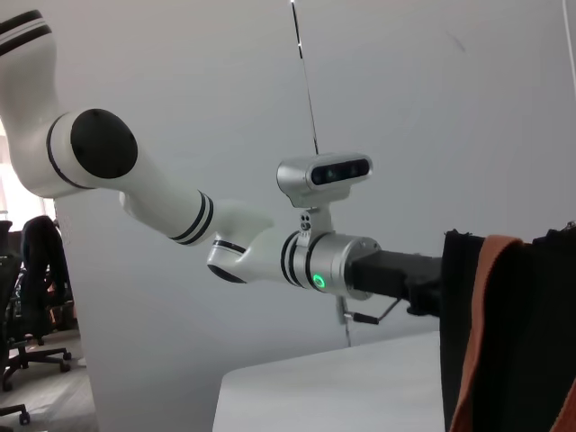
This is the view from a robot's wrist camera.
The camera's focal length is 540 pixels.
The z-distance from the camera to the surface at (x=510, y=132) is 83.9 centimetres.
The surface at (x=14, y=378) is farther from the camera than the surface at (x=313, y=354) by 271.3 centimetres.
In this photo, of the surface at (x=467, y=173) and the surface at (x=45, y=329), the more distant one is the surface at (x=45, y=329).
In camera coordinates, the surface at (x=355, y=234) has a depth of 83.2 centimetres.
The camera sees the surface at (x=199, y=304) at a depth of 82.1 centimetres.
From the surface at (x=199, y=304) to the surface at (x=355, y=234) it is 25.8 centimetres.
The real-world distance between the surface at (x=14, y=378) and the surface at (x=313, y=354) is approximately 337.6 centimetres.
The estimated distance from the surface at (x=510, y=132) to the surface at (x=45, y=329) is 389.0 centimetres.
